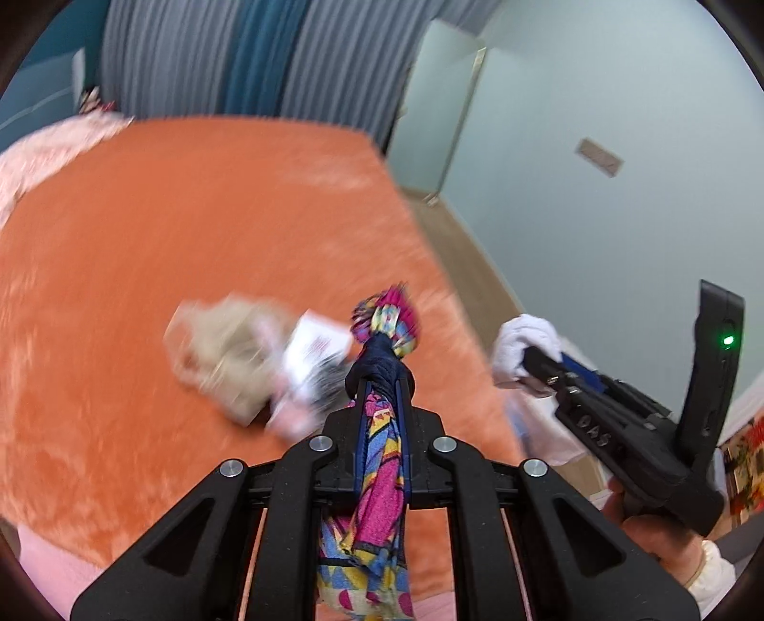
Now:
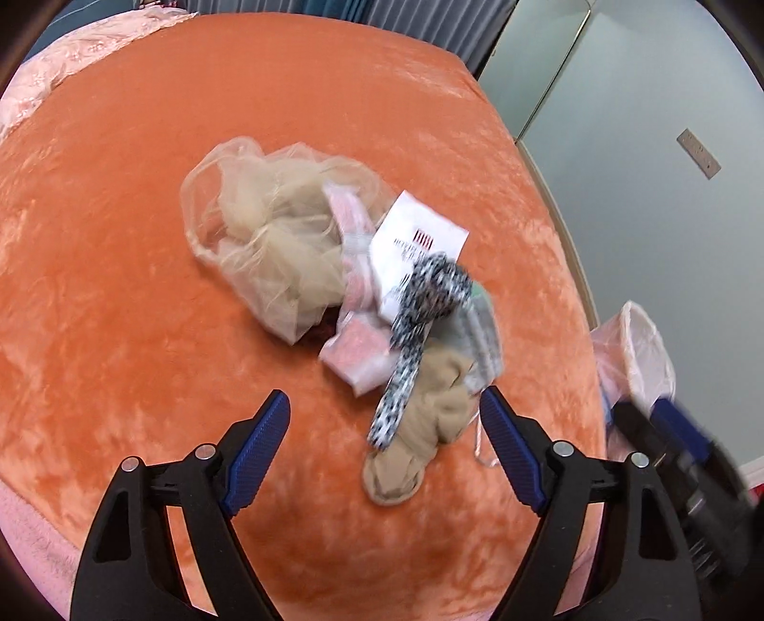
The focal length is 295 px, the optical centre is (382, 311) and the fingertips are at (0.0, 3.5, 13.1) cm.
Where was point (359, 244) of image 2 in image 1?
[276, 359]
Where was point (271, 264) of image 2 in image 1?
[229, 382]
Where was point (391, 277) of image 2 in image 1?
[299, 376]
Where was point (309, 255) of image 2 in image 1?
[249, 372]
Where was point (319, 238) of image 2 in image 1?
[252, 360]
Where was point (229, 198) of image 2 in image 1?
[196, 345]
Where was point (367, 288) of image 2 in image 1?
[286, 384]
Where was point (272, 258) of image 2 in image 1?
[229, 378]
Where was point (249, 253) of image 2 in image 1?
[215, 378]
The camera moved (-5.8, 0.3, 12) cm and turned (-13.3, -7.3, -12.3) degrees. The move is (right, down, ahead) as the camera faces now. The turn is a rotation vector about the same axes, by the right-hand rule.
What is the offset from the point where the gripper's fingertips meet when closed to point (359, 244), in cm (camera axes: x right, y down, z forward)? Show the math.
Same point in image 1: (276, 359)
Lens distortion: too large to triangulate
Estimated depth ≈ 19.1 cm
Right of the camera = (x − centre x) × depth / focal length = (359 − 382) × 19.1 / 295 = -1.5 cm
Down from the camera = (y − centre y) × depth / focal length = (244 − 311) × 19.1 / 295 = -4.3 cm
From the fingertips = (right, down, depth) − fingertips = (-1.5, -4.3, 19.1) − (0.0, 3.5, 13.1) = (-1.5, -7.8, 6.0) cm
If I closed now, would that point be between the fingertips? no
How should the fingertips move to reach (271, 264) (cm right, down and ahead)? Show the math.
Same point in image 1: (229, 382)
Lens distortion: too large to triangulate
Estimated depth ≈ 13.9 cm
Right of the camera ≈ -5.5 cm
Down from the camera ≈ -2.3 cm
From the fingertips = (right, down, depth) − fingertips = (-5.5, -2.3, 13.9) − (0.0, 3.5, 13.1) = (-5.5, -5.8, 0.8) cm
If I closed now, would that point be between the fingertips? no
